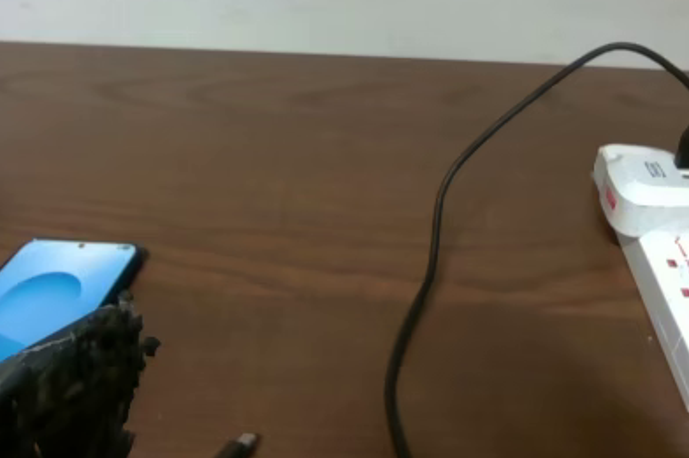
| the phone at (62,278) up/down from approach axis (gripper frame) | down by 5 inches |
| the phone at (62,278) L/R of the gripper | left |
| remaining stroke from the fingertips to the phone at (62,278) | 7 inches |
